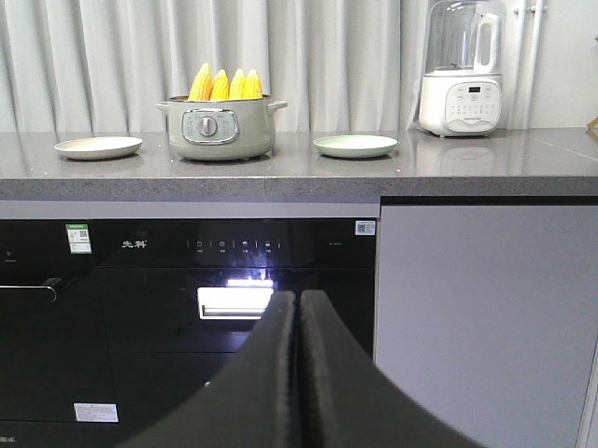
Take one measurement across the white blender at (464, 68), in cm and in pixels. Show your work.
Physical size ≈ 21.9 cm
Opposite edges: (424, 67), (499, 69)
Apparent size = sqrt((499 - 424)^2 + (69 - 67)^2) = 75 px
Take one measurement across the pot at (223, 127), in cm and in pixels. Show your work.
Physical size ≈ 23.4 cm
Opposite edges: (168, 128), (274, 127)
Apparent size = sqrt((274 - 168)^2 + (128 - 127)^2) = 106 px
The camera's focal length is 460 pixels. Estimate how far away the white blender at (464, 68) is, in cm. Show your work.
Distance from the camera = focal length * physical size / apparent size = 460 * 21.9 / 75 = 134.3 cm
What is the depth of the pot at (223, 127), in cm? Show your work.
Distance from the camera = focal length * physical size / apparent size = 460 * 23.4 / 106 = 101.5 cm
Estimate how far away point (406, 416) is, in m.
0.067
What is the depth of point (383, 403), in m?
0.070
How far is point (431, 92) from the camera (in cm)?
130.6
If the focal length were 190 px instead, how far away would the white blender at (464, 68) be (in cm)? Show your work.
Distance from the camera = focal length * physical size / apparent size = 190 * 21.9 / 75 = 55.5 cm
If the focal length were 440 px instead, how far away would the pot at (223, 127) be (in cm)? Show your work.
Distance from the camera = focal length * physical size / apparent size = 440 * 23.4 / 106 = 97.1 cm
